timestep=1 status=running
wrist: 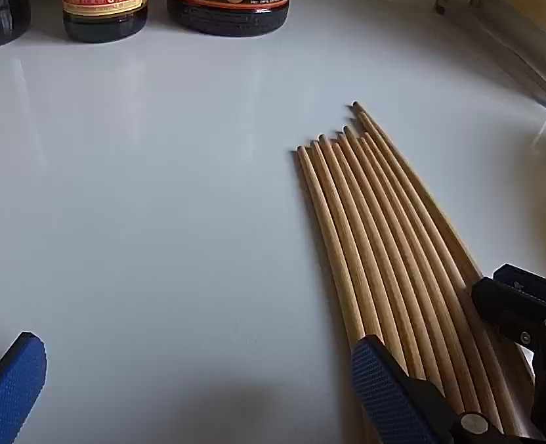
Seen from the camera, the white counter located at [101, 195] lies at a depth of 0.164 m.
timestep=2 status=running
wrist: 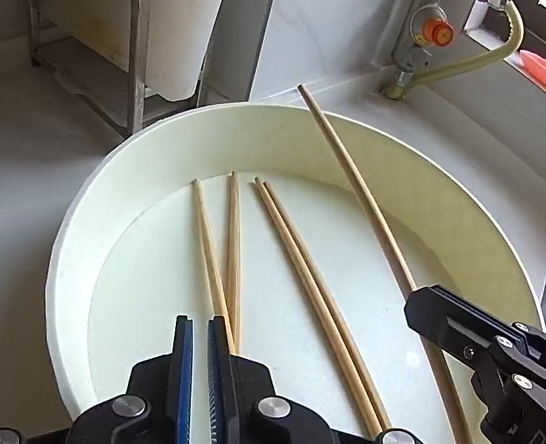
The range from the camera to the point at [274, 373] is 0.207 m.
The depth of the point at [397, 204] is 0.316 m.
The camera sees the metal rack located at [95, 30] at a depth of 0.288 m.
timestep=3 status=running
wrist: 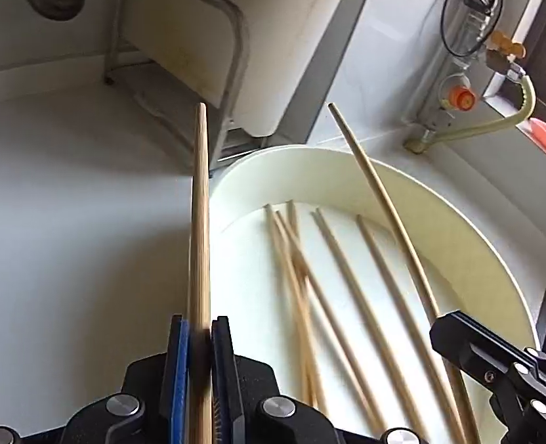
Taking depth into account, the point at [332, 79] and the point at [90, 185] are 0.248 m apart.
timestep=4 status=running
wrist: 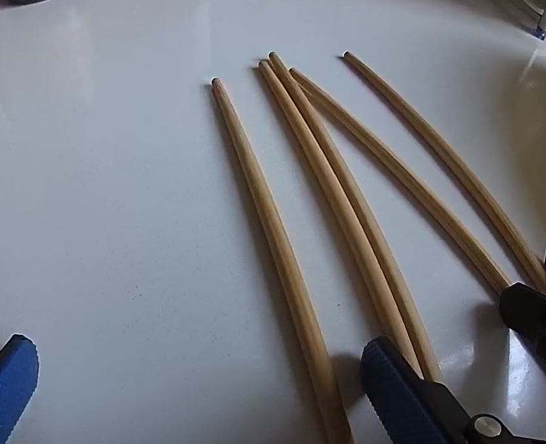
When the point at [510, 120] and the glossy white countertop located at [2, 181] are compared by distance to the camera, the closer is the glossy white countertop located at [2, 181].
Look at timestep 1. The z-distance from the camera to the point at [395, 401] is 0.089 m.
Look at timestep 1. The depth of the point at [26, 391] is 0.086 m.
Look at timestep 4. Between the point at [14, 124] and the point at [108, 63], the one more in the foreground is the point at [14, 124].
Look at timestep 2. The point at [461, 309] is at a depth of 0.142 m.
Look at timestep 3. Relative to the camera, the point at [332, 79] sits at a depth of 0.369 m.
